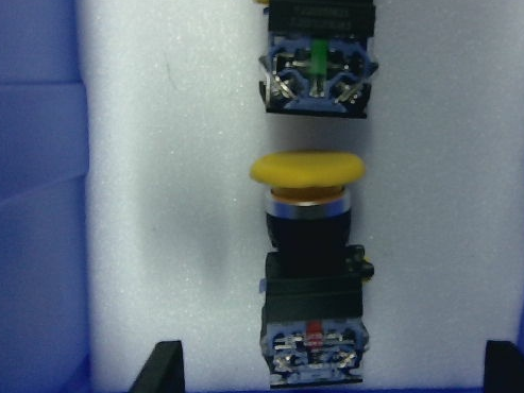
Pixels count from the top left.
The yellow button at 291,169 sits 0.167 m from the camera.
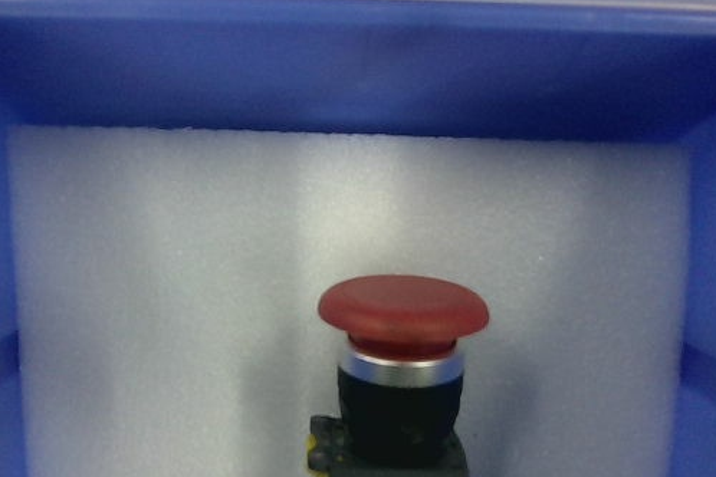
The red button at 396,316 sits 0.154 m from the camera.
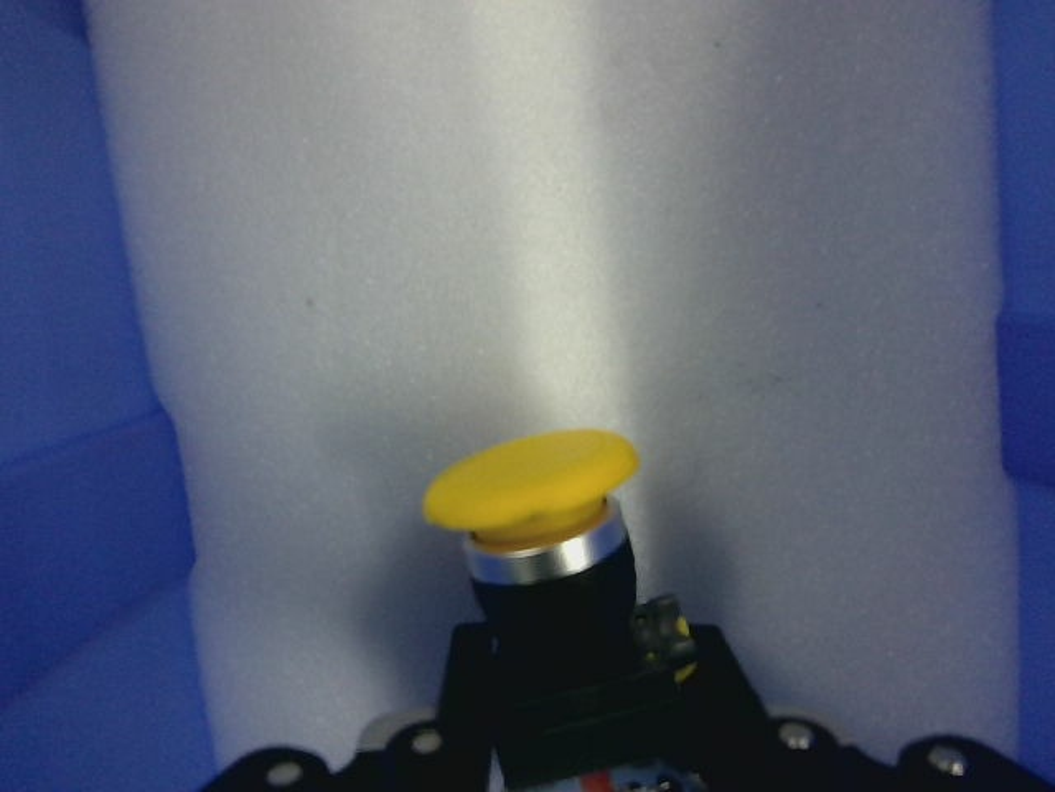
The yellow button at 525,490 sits 0.136 m from the camera.
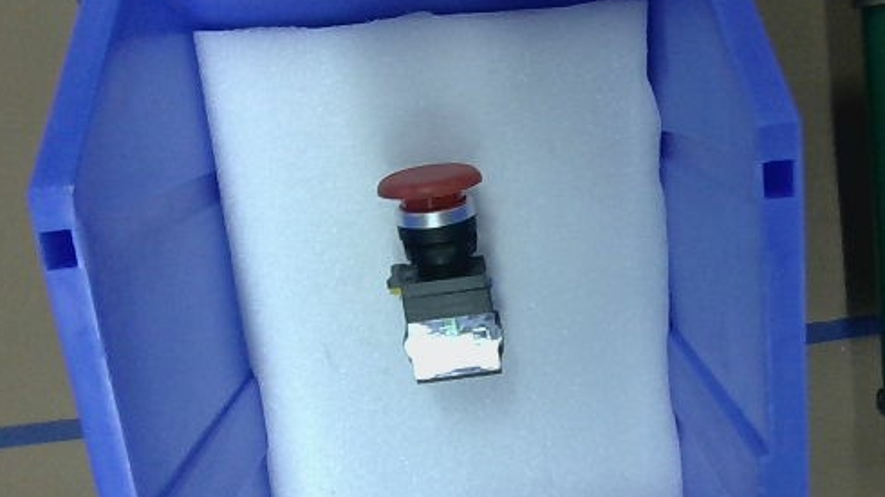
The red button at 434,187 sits 0.296 m from the camera.
